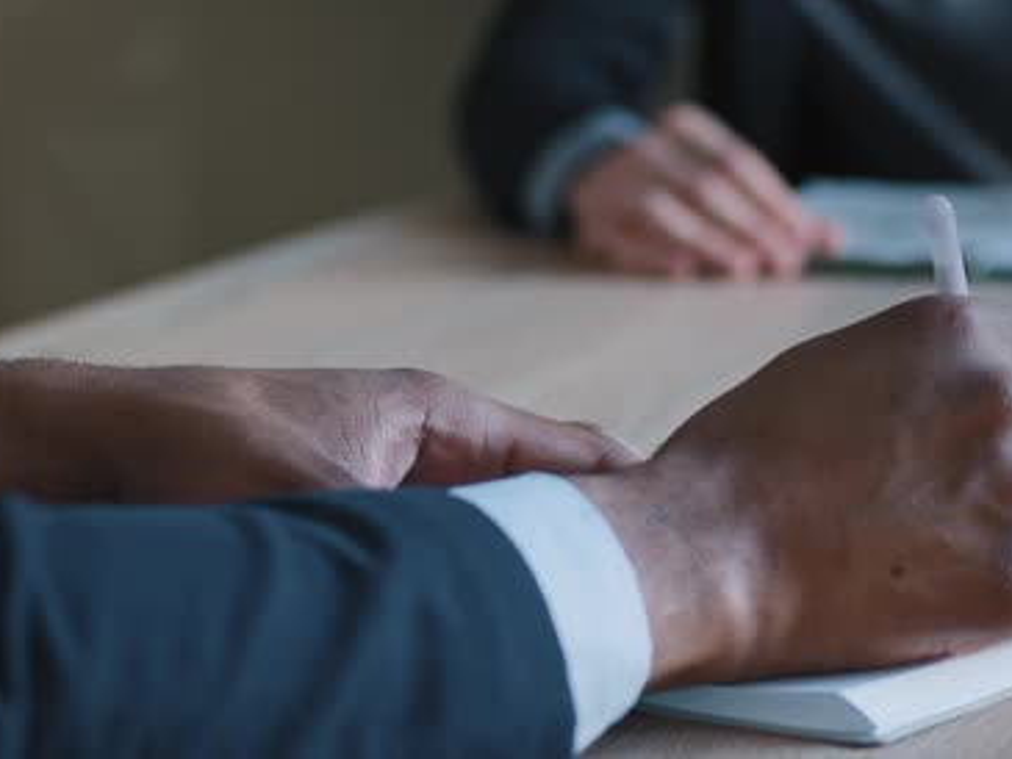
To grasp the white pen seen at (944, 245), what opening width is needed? 0.4 inches
